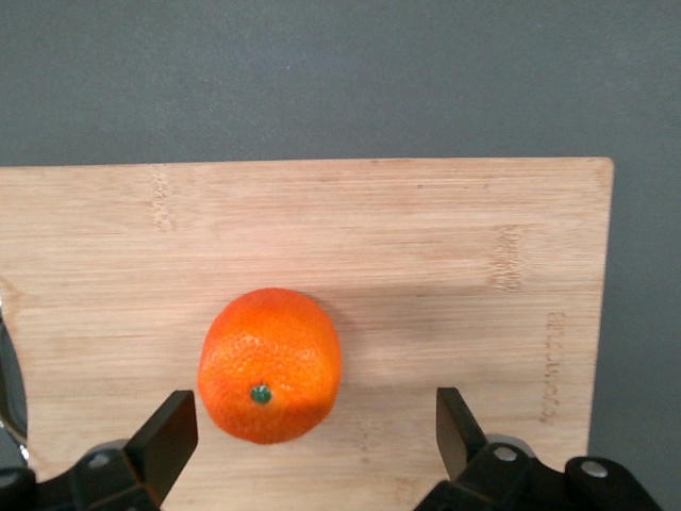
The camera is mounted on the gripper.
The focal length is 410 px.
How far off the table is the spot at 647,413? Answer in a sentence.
Relative to the table, the height of the spot at 647,413 is 0.0 cm.
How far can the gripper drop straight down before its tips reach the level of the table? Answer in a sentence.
The fingertips are 7.7 cm off the table.
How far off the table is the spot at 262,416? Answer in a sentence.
Relative to the table, the height of the spot at 262,416 is 6.8 cm.
